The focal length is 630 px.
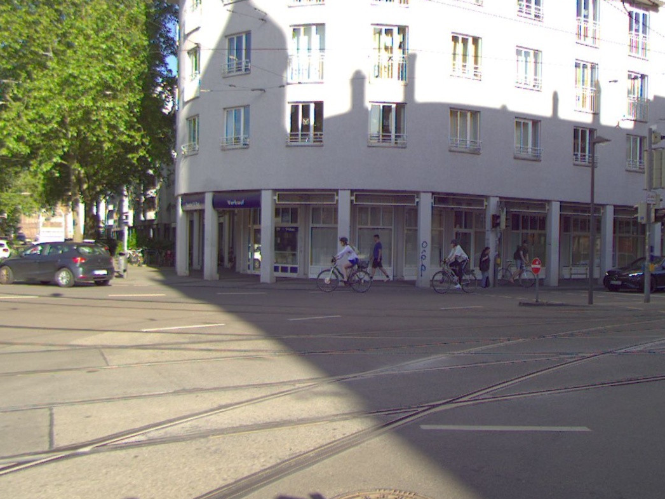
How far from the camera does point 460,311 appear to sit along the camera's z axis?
1179 cm

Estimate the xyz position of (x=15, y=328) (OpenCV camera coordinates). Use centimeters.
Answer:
(-382, 92, 787)

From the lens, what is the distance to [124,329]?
8037 mm

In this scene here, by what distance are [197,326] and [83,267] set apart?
12.9 m

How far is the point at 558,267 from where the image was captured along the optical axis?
29.9m

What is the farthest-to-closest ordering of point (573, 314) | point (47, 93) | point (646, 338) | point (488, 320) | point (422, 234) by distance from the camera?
point (47, 93) → point (422, 234) → point (573, 314) → point (488, 320) → point (646, 338)

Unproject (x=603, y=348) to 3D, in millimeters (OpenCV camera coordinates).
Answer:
(3345, 1172, 7512)

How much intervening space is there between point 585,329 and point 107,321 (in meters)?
7.02

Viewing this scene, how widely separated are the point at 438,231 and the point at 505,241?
5.36 metres

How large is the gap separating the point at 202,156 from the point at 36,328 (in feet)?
60.6

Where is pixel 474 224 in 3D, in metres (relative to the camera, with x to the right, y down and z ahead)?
(6.50, -1.12, 28.21)

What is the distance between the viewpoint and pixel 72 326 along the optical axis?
322 inches

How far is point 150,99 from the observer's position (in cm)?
3593

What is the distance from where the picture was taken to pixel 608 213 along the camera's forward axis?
27.2m

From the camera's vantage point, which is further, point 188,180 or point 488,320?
point 188,180

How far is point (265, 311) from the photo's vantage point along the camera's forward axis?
10975mm

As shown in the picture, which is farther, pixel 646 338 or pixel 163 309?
pixel 163 309

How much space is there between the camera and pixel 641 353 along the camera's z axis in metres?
7.26

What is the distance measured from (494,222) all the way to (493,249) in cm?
101

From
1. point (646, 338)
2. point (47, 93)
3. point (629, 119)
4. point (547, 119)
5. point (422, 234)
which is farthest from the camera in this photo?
point (47, 93)

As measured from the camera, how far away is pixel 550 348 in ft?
24.4

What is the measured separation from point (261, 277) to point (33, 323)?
15.3 meters

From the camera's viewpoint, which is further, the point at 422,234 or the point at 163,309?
the point at 422,234
